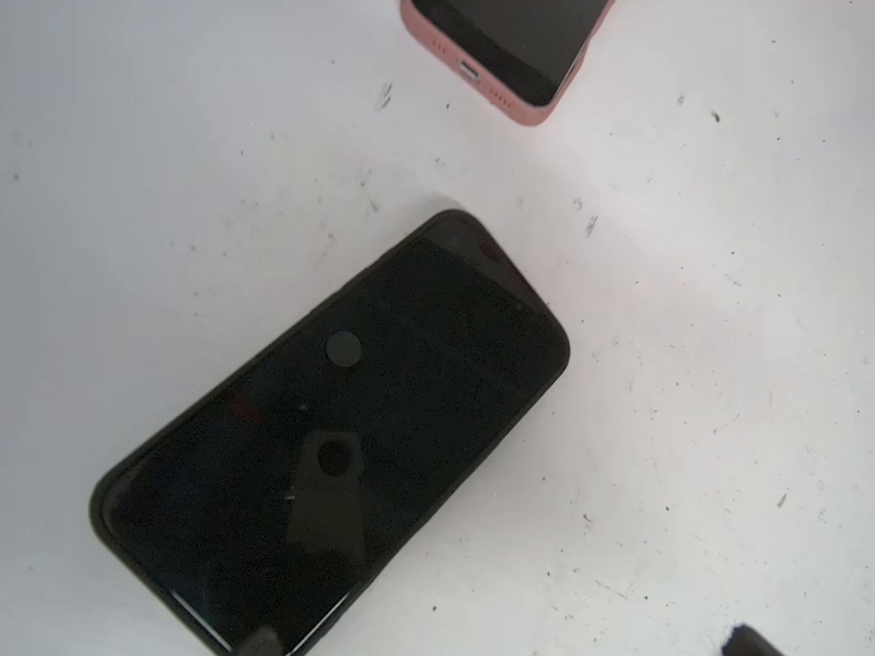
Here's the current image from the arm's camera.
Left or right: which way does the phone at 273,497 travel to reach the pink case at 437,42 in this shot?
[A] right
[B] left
[A]
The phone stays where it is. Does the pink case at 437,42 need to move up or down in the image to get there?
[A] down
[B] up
[A]
